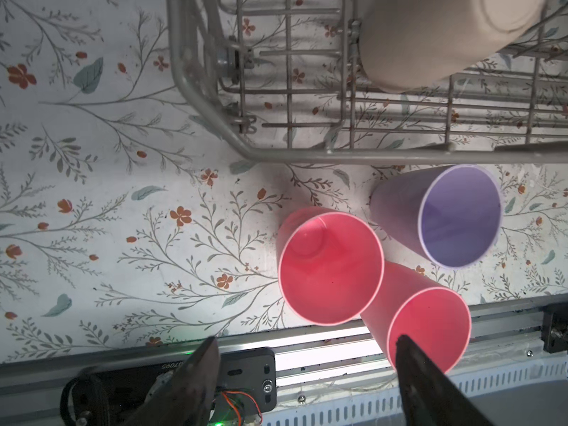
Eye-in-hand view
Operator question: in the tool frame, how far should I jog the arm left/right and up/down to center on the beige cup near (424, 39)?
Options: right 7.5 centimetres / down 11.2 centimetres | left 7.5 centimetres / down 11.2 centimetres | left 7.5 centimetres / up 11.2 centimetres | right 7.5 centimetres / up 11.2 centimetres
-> right 7.5 centimetres / up 11.2 centimetres
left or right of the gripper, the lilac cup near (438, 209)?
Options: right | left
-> right
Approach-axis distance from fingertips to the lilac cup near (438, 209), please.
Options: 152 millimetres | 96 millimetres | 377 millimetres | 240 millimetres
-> 152 millimetres
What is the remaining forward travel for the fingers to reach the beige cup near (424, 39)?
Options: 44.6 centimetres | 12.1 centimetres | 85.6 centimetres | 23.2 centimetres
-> 12.1 centimetres
